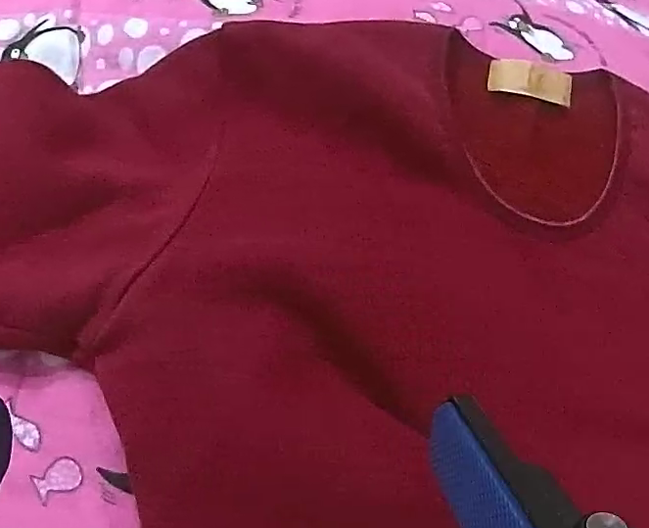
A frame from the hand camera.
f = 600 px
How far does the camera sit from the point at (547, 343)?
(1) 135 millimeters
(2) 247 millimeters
2
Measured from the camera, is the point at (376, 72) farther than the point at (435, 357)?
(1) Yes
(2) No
1
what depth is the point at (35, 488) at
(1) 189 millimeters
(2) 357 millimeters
1
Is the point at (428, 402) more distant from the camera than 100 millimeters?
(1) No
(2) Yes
2
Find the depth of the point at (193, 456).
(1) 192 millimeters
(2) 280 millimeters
1
